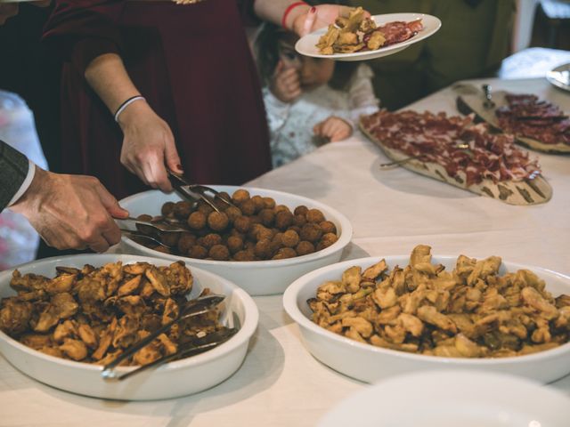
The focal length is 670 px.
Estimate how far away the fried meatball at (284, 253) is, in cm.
114.0
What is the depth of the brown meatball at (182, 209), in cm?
128.7
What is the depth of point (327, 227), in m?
1.232
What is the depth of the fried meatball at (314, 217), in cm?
126.6
